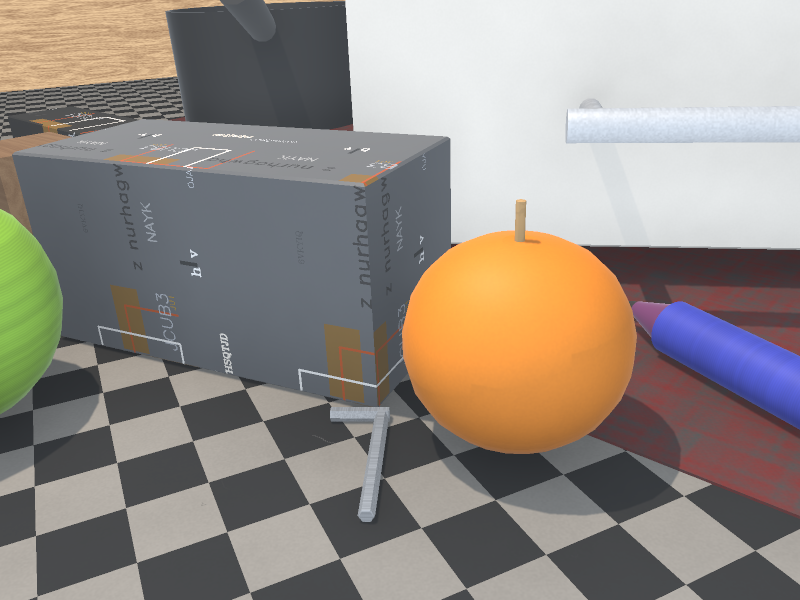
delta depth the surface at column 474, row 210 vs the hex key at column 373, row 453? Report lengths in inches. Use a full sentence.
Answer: In this image, the surface at column 474, row 210 is behind the hex key at column 373, row 453 by roughly 3.7 inches.
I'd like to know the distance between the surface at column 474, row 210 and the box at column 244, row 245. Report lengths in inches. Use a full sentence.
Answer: The estimated distance from the box at column 244, row 245 to the surface at column 474, row 210 is 4.2 inches.
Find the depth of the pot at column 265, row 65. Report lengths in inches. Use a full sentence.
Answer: Judging by eye, the pot at column 265, row 65 is 21.9 inches from the camera.
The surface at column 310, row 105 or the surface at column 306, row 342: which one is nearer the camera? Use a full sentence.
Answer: Measured from the camera, the closer of the surface at column 310, row 105 and the surface at column 306, row 342 is the surface at column 306, row 342.
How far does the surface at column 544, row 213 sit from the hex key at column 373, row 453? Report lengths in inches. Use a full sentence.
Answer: Measured in 3D, the distance from the hex key at column 373, row 453 to the surface at column 544, row 213 is 5.2 inches.
